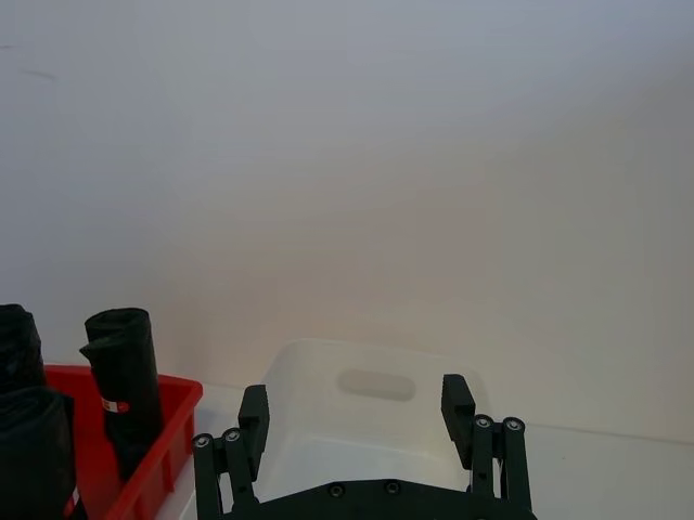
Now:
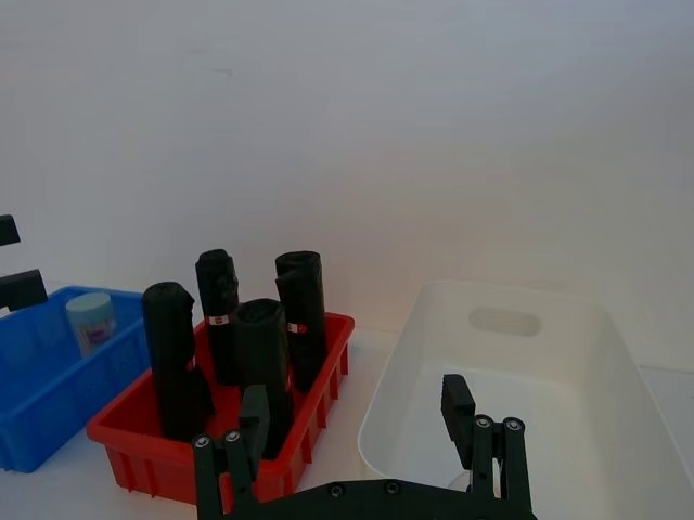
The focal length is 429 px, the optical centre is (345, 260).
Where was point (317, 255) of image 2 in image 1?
[144, 313]
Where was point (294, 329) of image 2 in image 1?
[113, 408]
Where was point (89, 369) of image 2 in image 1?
out of view
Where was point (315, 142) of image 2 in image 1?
[163, 170]
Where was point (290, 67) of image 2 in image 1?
[131, 79]
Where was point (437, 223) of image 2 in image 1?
[306, 270]
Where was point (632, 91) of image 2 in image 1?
[504, 141]
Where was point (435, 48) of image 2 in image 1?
[301, 74]
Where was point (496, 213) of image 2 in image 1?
[369, 262]
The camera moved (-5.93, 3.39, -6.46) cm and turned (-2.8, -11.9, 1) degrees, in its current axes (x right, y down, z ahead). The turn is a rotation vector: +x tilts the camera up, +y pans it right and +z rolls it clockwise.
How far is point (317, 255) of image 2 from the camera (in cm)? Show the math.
In image 1: (144, 313)
Lens distortion: small
Without the rotation = (144, 313) rotated by (2.8, 11.9, -1) degrees = (246, 291)
Disparity in x = 246 - 317 = -71 px
Pixels from centre = 246 - 345 = -99 px
Depth = (focal length × move right - pixels from centre × move ahead) / disparity = (429 × (-5.93) - (-99) × (-6.46)) / (-71) = (-2543.97 - 639.54) / (-71) = -3183.51 / (-71) = 44.8 cm
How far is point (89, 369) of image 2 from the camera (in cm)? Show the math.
In image 1: out of view, so can't triangulate
Estimated depth ≈ 43.8 cm
